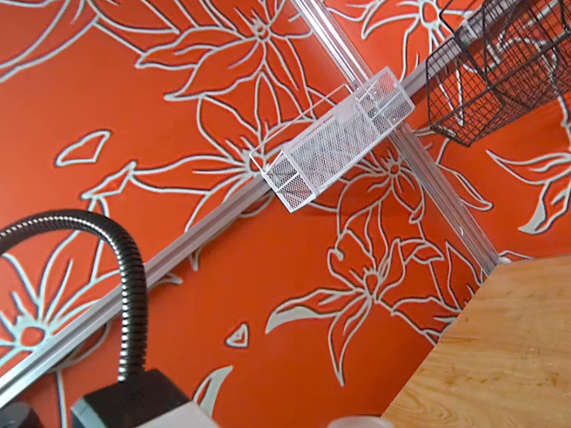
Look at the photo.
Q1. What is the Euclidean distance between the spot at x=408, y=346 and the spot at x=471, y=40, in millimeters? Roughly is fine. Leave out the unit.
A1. 531

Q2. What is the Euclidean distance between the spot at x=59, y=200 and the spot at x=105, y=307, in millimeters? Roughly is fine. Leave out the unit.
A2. 168

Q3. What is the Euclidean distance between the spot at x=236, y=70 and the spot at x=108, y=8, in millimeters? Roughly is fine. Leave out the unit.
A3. 221

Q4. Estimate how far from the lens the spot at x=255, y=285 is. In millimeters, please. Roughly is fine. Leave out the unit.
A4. 756

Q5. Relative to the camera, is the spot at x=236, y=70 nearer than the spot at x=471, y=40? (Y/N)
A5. N

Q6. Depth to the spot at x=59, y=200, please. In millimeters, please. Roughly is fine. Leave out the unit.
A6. 712

